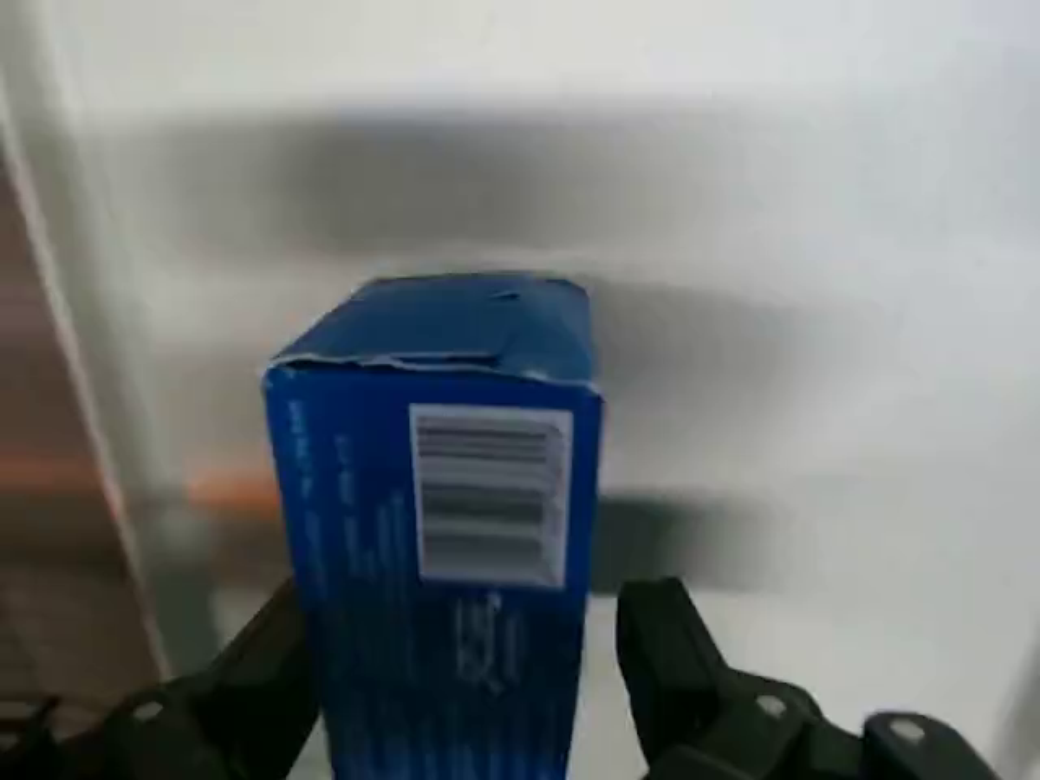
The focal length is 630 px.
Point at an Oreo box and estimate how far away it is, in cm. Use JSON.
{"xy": [434, 410], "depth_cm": 9.2}
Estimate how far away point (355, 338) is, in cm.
10.1
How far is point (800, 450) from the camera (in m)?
0.156
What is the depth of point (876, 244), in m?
0.135
